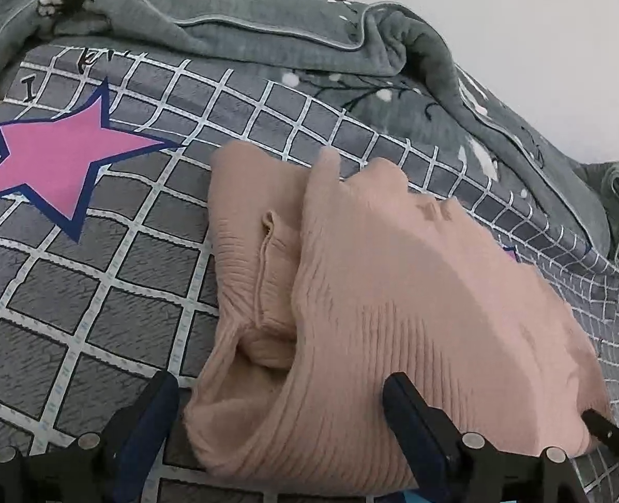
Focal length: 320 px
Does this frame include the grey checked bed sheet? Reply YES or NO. YES
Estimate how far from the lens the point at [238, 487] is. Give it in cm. Its depth is about 8.3 cm.
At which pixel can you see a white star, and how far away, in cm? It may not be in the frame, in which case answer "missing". missing
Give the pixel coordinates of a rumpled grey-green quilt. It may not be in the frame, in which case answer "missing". [235, 27]
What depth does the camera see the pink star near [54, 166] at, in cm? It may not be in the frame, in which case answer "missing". The depth is 15.6 cm.
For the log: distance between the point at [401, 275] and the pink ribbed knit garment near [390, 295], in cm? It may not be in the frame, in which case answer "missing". 1.9 cm
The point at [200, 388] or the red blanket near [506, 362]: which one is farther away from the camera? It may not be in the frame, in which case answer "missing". missing
